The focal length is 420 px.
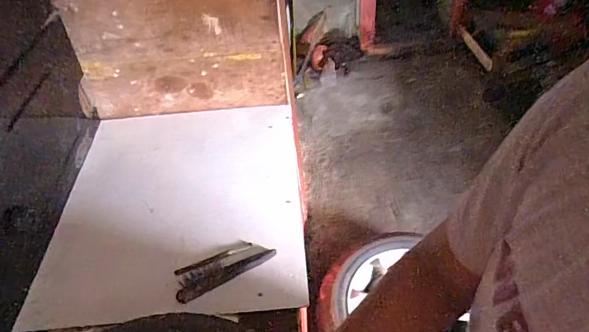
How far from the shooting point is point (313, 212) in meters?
1.750

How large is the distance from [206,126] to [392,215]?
93.1cm

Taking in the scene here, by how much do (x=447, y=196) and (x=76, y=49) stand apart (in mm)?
1462

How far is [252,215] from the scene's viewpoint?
0.943m

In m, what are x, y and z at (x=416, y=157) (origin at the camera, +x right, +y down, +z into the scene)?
(0.578, -0.040, 2.005)

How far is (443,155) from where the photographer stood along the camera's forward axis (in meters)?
1.994

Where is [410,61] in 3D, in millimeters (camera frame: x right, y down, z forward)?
(675, -608, 2452)

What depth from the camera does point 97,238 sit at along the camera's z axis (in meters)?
0.924

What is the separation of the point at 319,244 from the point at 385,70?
1.243 m

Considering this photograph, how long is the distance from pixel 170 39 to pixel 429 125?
1465mm

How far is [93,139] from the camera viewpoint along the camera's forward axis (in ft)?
3.628

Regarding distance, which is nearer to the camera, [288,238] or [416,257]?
[416,257]

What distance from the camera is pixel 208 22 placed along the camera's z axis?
1.030 meters

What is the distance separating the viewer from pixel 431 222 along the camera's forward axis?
169.8 centimetres

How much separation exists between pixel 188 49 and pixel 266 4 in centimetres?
24.5

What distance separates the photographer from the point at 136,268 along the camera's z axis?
0.890 m

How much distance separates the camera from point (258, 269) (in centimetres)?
85.2

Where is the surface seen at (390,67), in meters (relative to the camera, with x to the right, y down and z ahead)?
(0.544, -0.563, 2.409)

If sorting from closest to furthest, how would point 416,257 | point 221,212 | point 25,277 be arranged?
point 416,257 → point 25,277 → point 221,212

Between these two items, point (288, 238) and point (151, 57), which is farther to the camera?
point (151, 57)

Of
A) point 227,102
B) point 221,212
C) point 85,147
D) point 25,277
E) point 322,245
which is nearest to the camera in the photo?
point 25,277

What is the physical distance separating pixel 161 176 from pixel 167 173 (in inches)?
0.67

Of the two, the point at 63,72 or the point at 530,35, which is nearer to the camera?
the point at 63,72
